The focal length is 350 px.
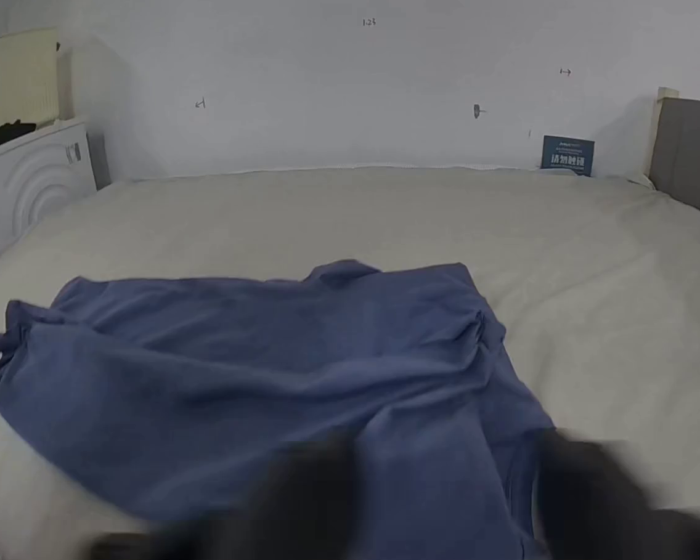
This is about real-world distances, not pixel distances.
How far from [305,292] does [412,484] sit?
23.3 cm

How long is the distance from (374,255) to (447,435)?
0.968 feet

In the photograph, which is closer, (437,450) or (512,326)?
(437,450)

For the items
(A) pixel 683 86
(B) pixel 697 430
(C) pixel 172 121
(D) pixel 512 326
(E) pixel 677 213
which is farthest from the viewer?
(C) pixel 172 121

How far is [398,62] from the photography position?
94.2 centimetres

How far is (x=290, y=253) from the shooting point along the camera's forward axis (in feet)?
1.643

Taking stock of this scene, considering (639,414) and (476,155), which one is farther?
(476,155)

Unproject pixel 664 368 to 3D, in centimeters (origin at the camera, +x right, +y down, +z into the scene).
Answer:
(28.6, 8.5, 22.4)

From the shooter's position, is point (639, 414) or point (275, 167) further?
point (275, 167)

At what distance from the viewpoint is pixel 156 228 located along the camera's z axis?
27.02 inches

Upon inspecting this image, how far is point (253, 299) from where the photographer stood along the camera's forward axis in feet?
1.242

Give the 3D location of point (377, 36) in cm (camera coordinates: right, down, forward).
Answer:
(3.8, -74.8, 91.9)

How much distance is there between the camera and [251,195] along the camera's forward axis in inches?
31.92

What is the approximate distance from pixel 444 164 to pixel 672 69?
877 mm

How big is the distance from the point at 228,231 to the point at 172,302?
23.7 centimetres

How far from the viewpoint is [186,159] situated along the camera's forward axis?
1296 millimetres

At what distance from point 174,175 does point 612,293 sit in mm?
1534

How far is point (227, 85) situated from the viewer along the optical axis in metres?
1.112

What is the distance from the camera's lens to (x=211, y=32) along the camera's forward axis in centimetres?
103.0

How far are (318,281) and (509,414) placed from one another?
0.247 metres

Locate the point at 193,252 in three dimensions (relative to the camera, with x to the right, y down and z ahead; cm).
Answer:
(-25.8, -4.4, 54.8)

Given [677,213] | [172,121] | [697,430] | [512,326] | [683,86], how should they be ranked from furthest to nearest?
[172,121], [683,86], [677,213], [512,326], [697,430]

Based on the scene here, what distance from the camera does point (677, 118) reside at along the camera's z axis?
23.51 inches
